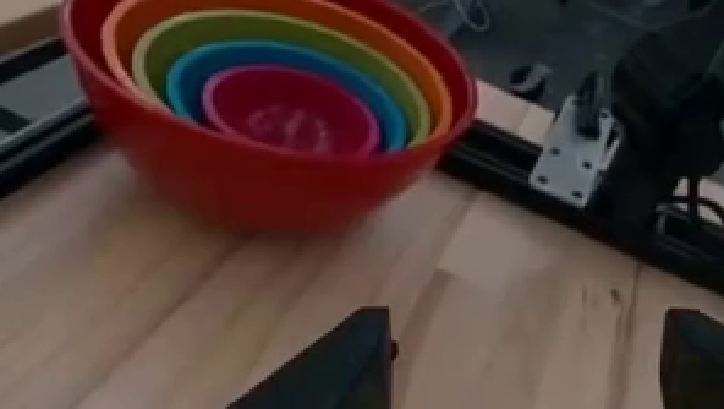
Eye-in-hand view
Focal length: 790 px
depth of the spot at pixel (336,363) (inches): 3
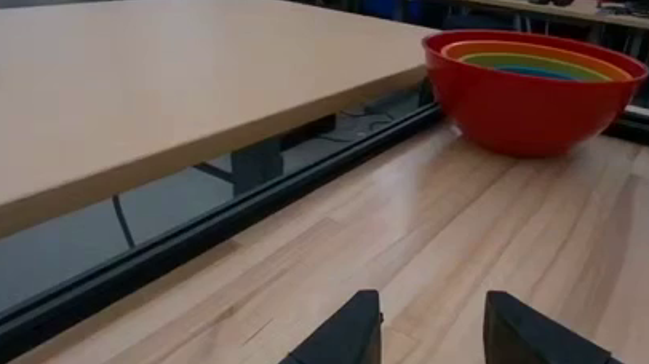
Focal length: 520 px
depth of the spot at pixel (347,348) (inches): 3
